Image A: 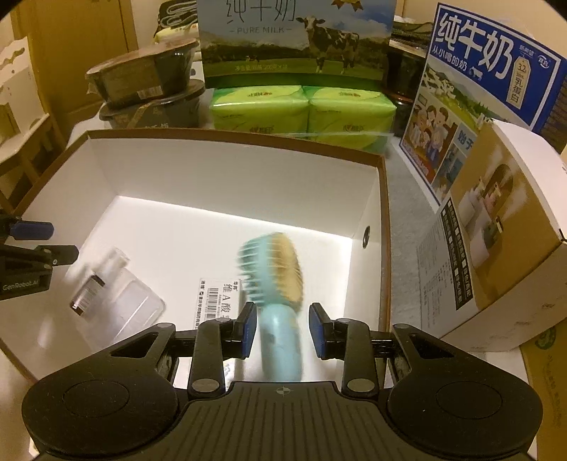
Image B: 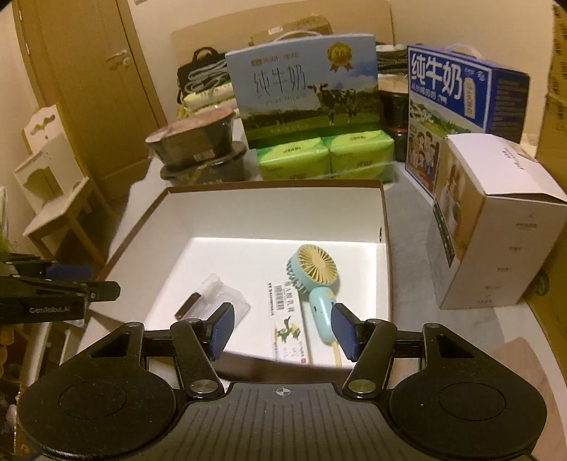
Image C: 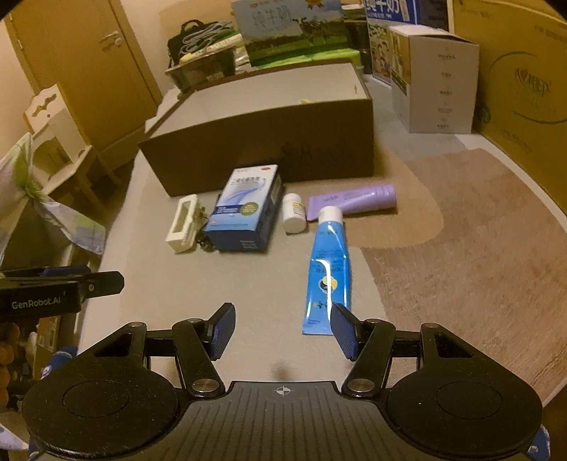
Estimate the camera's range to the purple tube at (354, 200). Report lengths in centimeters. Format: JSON {"result_cm": 30.2}
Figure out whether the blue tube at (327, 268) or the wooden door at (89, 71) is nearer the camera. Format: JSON {"result": "blue tube"}
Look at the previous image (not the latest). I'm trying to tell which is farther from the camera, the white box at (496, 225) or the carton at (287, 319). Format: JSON {"result": "carton"}
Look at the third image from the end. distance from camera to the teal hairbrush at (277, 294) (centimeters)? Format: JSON {"result_cm": 21.8}
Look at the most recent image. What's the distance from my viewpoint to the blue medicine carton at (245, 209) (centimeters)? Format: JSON {"result_cm": 30.2}
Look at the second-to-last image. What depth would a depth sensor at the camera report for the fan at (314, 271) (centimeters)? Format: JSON {"result_cm": 33.2}
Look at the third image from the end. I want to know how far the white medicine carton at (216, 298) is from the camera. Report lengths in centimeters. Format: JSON {"result_cm": 22.5}
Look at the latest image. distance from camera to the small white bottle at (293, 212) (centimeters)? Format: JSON {"result_cm": 30.2}
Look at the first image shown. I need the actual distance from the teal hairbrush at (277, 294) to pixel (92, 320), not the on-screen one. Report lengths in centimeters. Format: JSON {"result_cm": 20.6}
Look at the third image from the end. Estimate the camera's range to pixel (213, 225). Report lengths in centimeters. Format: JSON {"result_cm": 30.4}
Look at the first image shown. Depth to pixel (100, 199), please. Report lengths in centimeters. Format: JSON {"result_cm": 30.1}
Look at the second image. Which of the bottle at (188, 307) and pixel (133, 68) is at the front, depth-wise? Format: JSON {"result": "bottle at (188, 307)"}
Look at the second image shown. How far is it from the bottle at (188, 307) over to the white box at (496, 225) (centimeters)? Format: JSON {"result_cm": 38.8}
